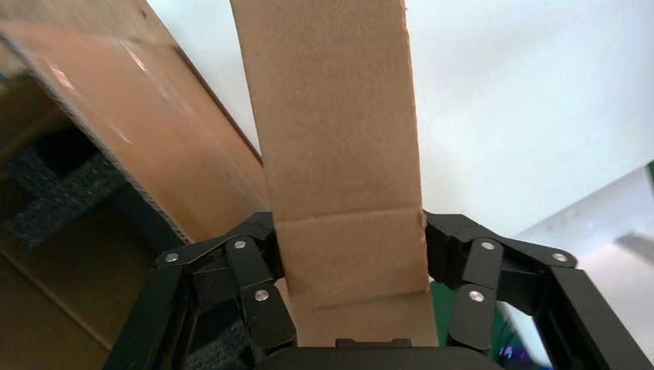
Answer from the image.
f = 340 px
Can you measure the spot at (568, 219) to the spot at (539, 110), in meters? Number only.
0.502
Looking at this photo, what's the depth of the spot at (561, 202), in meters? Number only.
0.435
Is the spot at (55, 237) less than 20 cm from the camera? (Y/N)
N
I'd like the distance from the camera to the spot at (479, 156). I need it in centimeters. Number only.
41.7
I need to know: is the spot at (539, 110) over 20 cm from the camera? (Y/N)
Y
